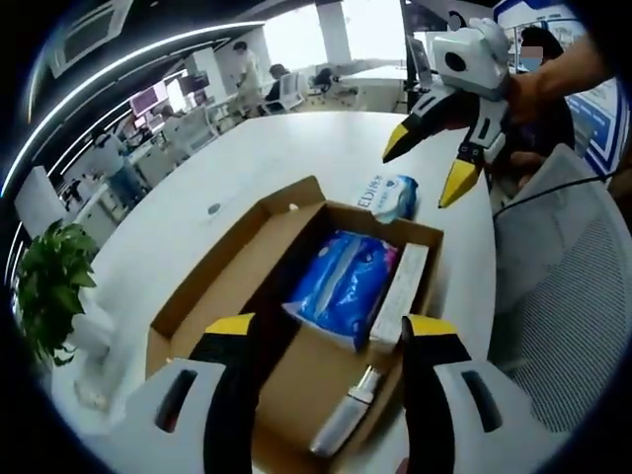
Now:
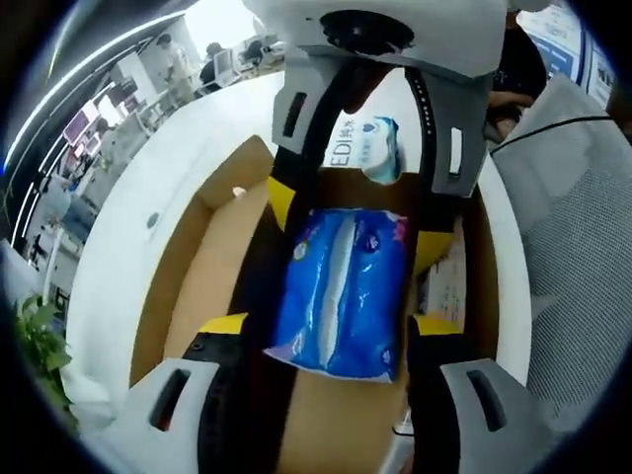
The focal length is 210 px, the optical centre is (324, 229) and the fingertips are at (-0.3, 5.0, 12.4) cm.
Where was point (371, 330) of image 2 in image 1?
[351, 305]
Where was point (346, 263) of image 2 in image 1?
[347, 264]
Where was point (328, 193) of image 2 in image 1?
[349, 222]
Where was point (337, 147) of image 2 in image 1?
[365, 194]
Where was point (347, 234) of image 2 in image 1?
[353, 248]
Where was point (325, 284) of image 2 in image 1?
[331, 273]
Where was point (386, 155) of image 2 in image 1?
[395, 205]
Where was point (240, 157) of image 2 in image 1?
[301, 189]
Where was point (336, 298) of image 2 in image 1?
[335, 282]
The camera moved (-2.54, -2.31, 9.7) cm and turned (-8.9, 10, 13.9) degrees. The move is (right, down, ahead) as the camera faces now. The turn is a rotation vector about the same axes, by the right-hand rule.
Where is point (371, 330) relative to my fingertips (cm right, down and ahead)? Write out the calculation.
Match in image 1: (351, 305)
Lens distortion: small
Without the rotation = (351, 305) rotated by (8.9, -10, -13.9) degrees = (327, 265)
Parallax in y = 265 - 330 = -65 px
Pixels from centre = 265 - 229 = 36 px
Depth = (focal length × move down - pixels from centre × move ahead) / parallax = (210 × (-2.31) - 36 × 9.7) / (-65) = (-485.1 - 349.2) / (-65) = -834.3 / (-65) = 12.8 cm
Right of the camera ≈ 3.2 cm
Down from the camera ≈ 6.9 cm
Offset = (right, down, depth) - fingertips = (3.2, 6.9, 12.8) - (-0.3, 5.0, 12.4) = (3.5, 1.9, 0.4) cm
Is that point where the fingertips would close? no
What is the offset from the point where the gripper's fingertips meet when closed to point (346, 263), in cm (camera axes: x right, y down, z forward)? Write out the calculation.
Match in image 1: (347, 264)
Lens distortion: small
Without the rotation = (347, 264) rotated by (8.9, -10, -13.9) degrees = (314, 229)
Parallax in y = 229 - 263 = -34 px
Pixels from centre = 229 - 229 = 0 px
Depth = (focal length × move down - pixels from centre × move ahead) / parallax = (210 × (-2.31) - 0 × 9.7) / (-34) = (-485.1 - 0) / (-34) = -485.1 / (-34) = 14.3 cm
Right of the camera = (x - centre x) × depth / focal length = (346 - 324) × 14.3 / 210 = 1.5 cm
Down from the camera = (y - centre y) × depth / focal length = (263 - 229) × 14.3 / 210 = 2.3 cm
Offset = (right, down, depth) - fingertips = (1.5, 2.3, 14.3) - (-0.3, 5.0, 12.4) = (1.8, -2.7, 1.9) cm
Is that point where the fingertips would close? no
